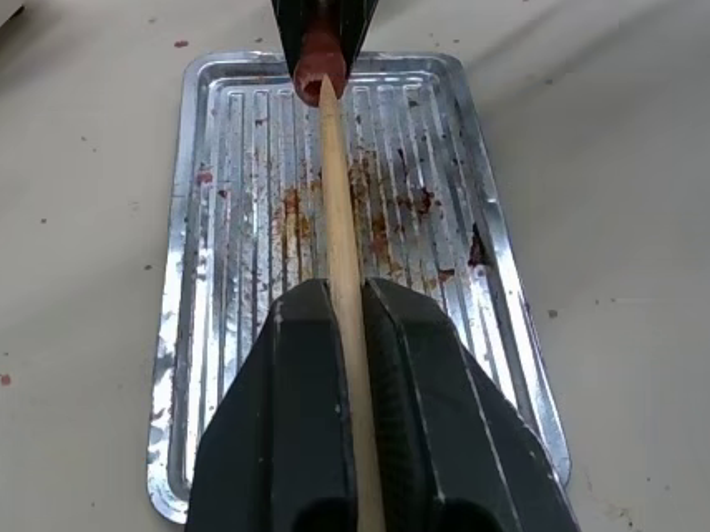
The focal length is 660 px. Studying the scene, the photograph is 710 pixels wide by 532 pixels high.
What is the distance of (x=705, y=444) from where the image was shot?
234 mm

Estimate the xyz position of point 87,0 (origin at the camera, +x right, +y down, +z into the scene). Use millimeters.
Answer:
(-163, -162, 382)

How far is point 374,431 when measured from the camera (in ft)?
0.257

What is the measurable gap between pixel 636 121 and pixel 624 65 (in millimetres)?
41

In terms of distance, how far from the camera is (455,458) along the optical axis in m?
0.062

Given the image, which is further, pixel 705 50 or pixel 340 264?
pixel 705 50

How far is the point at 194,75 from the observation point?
1.107 feet

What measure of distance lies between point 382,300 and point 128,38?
33.4 centimetres

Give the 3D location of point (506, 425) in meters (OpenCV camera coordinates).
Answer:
(0.015, 0.016, 0.068)

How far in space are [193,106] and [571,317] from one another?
202 millimetres

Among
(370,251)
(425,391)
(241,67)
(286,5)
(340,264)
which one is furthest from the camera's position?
(241,67)

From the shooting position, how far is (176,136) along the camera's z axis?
0.317 metres

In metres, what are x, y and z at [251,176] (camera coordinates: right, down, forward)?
(-0.048, -0.042, 0.301)

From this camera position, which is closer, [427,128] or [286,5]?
[286,5]

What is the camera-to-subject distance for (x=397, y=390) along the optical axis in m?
0.071

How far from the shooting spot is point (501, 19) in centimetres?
36.5

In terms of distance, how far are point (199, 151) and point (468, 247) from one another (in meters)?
0.134

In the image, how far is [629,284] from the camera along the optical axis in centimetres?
26.8

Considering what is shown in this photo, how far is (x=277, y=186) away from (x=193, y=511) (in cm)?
24.4

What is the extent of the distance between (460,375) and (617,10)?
1.181 ft

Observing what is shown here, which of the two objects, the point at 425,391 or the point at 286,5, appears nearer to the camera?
the point at 425,391

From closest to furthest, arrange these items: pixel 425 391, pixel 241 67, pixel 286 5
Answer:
pixel 425 391, pixel 286 5, pixel 241 67

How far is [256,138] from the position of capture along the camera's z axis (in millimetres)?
315
